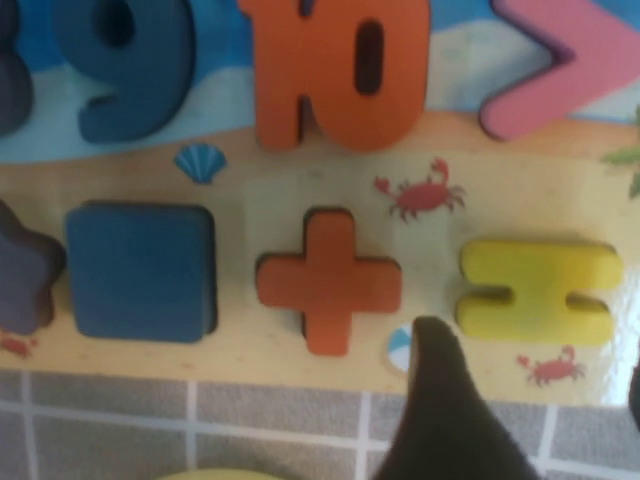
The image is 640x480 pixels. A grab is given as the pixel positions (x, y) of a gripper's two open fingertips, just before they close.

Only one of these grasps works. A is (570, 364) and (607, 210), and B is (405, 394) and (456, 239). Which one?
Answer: A

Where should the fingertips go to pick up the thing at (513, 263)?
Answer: [[522, 369], [545, 196]]

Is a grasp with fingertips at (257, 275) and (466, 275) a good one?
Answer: No

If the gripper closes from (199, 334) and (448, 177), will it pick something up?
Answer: No

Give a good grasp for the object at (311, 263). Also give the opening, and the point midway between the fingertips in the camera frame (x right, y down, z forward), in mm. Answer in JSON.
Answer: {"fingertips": [[271, 160], [420, 367]], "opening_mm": 64, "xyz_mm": [9, 5, 148]}

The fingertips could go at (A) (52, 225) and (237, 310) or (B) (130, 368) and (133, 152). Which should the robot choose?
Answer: B

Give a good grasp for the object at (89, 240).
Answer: [[61, 171], [229, 363]]

